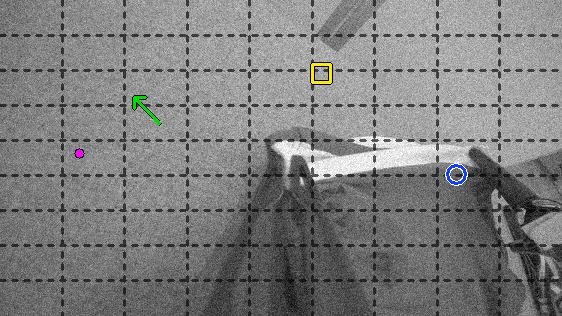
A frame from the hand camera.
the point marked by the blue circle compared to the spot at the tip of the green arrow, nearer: the spot at the tip of the green arrow
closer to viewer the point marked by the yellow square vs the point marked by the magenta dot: the point marked by the magenta dot
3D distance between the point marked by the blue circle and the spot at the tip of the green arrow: 32.4 cm
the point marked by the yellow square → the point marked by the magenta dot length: 20.8 cm
